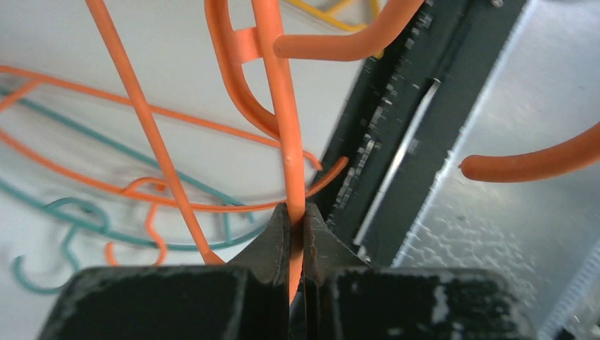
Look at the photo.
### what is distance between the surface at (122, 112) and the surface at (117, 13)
3.6 inches.

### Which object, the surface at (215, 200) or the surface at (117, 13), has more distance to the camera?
The surface at (215, 200).

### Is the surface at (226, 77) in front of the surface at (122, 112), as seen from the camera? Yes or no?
Yes.

